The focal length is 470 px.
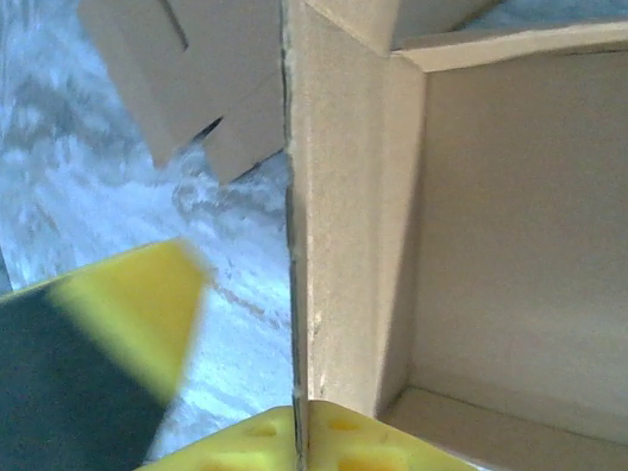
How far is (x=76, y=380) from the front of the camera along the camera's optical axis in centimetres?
9.3

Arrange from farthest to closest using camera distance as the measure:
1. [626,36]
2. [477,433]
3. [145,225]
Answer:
[145,225] → [477,433] → [626,36]

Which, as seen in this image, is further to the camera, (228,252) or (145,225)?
(145,225)

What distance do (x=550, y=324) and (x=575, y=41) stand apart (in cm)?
13.5

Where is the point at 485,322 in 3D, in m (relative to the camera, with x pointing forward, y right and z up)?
(0.255, 0.094, -0.048)

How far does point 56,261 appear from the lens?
466 mm

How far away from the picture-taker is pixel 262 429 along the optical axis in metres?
0.079

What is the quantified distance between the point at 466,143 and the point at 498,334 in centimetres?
10.4

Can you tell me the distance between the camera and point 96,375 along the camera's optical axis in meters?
0.096

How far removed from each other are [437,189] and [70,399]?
0.675 ft

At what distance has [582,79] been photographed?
0.701ft

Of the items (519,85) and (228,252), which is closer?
(519,85)

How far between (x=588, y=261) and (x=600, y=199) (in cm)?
3.0

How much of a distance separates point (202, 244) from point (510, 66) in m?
0.237

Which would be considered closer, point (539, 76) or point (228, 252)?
point (539, 76)

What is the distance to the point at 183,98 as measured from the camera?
1.053 feet

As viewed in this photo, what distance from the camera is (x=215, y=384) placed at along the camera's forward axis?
1.280 feet

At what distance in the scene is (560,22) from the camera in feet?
0.686

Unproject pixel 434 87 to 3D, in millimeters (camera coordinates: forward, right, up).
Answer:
(240, 61, 75)

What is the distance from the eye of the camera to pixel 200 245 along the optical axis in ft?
1.167

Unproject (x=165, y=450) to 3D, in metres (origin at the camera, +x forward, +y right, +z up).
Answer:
(0.458, -0.151, -0.219)

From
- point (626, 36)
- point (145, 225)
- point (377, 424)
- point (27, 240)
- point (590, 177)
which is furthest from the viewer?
point (27, 240)

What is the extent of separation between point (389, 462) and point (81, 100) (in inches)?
15.80
